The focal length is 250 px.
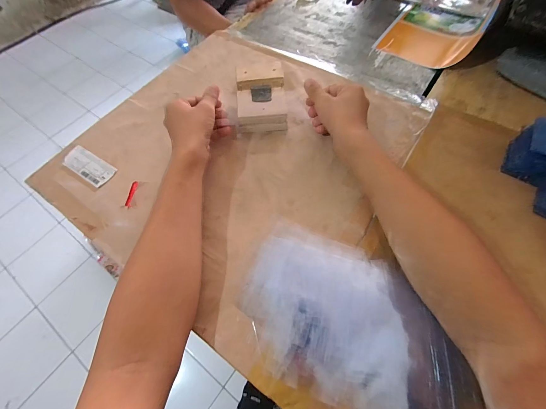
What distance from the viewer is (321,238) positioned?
1.063ft

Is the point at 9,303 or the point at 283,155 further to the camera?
the point at 9,303

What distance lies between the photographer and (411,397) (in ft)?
0.821

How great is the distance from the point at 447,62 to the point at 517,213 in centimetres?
31.3

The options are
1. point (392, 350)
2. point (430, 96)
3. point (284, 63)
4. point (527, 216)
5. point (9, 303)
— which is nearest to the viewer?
point (392, 350)

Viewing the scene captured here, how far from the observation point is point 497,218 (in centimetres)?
32.4

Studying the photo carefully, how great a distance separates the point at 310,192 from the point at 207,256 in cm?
16.7

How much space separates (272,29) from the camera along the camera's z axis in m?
0.561

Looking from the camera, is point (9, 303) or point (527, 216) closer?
point (527, 216)

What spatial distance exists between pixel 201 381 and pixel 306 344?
42.75 inches

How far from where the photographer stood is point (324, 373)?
257mm

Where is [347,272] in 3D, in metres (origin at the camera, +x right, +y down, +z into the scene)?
(0.089, 0.082, 0.298)

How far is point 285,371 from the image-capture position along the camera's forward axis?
260 millimetres

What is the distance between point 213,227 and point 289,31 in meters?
0.490

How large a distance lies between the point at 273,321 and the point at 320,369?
67mm

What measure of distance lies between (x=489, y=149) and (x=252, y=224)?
1.242ft

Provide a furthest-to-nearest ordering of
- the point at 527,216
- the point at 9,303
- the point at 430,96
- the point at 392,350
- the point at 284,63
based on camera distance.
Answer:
1. the point at 9,303
2. the point at 284,63
3. the point at 430,96
4. the point at 527,216
5. the point at 392,350

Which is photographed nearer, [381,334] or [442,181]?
[381,334]

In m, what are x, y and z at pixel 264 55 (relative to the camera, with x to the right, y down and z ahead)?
(-0.018, -0.310, 0.516)

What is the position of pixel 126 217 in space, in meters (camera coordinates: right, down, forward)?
(-0.210, 0.019, 0.354)

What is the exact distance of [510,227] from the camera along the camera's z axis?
0.318m

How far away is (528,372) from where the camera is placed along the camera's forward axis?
188 mm

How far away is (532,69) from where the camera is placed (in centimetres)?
41.7
